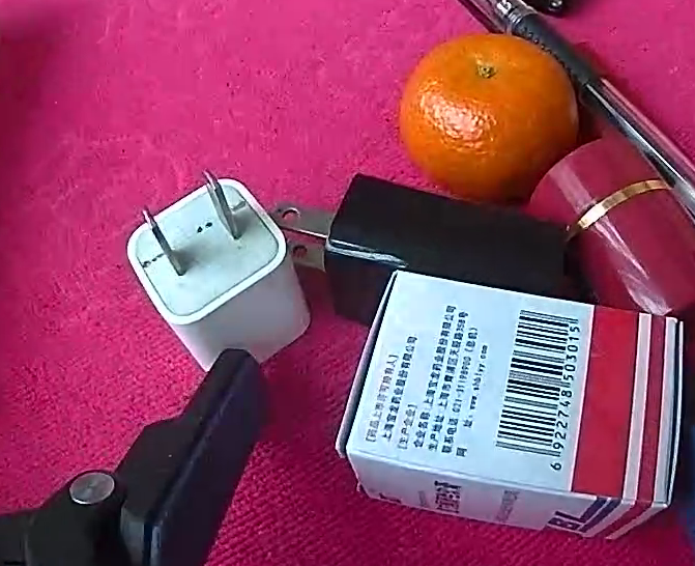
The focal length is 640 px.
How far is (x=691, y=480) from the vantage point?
8.3 cm

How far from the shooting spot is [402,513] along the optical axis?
0.114 meters

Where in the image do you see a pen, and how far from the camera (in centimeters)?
(653, 145), 12.9 centimeters

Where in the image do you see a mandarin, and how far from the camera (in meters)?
(488, 116), 0.129 meters

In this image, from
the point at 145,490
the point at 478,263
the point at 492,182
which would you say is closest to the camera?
the point at 145,490

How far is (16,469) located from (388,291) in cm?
9.3

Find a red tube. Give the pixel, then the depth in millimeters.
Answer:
(626, 235), 110 millimeters

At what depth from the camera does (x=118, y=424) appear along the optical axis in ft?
0.421

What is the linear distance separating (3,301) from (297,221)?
0.084m

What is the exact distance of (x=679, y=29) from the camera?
17.7cm

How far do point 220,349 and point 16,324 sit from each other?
62 millimetres

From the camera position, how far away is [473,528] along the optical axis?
0.111 meters

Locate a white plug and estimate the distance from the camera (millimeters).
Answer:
[216, 272], 113 millimeters

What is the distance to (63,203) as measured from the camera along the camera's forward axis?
162 mm

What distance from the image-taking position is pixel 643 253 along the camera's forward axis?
10.8cm

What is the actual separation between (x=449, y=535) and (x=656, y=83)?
139 mm

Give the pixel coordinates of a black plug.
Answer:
[439, 246]

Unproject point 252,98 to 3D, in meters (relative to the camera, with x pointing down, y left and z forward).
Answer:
(-0.051, 0.028, 0.176)

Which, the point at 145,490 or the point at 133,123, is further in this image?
the point at 133,123

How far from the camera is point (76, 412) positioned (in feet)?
0.427

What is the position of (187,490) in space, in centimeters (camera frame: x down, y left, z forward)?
(2.9, 2.3, 8.4)

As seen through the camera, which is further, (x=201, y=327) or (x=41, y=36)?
(x=41, y=36)
